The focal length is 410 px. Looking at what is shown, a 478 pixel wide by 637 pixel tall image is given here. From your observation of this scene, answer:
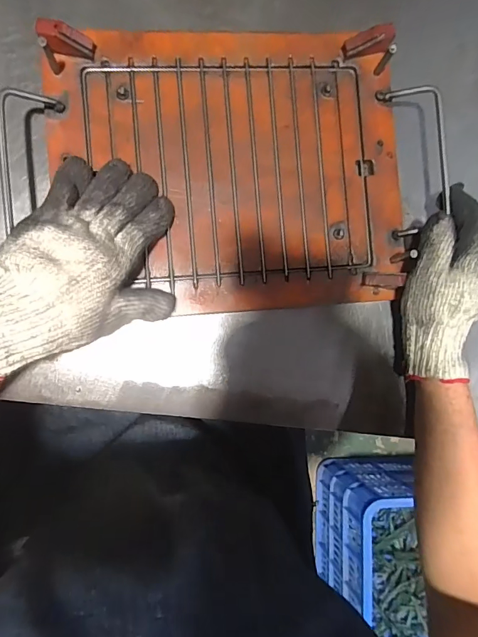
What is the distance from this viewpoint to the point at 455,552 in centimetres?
31.5

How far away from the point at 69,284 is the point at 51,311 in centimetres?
2.2

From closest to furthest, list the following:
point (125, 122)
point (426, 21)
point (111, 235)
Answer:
point (111, 235) < point (125, 122) < point (426, 21)

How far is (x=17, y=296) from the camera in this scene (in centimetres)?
26.7

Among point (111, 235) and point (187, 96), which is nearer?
point (111, 235)

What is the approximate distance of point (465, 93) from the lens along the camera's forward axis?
40.9cm

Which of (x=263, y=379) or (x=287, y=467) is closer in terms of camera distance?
(x=263, y=379)

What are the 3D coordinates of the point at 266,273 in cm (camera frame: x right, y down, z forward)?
(2.4, -4.0, 36.3)

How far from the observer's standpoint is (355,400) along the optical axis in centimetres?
38.6

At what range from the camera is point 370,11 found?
0.413 meters

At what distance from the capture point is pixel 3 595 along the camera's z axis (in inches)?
8.11

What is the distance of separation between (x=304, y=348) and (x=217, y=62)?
266 millimetres

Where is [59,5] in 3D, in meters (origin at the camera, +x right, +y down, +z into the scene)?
(-0.157, -0.274, 0.358)

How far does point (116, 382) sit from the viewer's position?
35.9cm

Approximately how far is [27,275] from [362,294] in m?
0.271

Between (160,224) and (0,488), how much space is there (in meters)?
0.311

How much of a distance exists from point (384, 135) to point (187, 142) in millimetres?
182

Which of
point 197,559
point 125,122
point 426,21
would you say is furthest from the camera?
point 426,21

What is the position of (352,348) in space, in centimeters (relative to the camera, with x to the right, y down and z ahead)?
(10.7, 2.9, 38.3)

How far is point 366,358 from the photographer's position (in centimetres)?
38.6

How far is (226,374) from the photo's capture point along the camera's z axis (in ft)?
1.222

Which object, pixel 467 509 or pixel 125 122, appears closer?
pixel 467 509

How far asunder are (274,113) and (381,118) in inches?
4.03
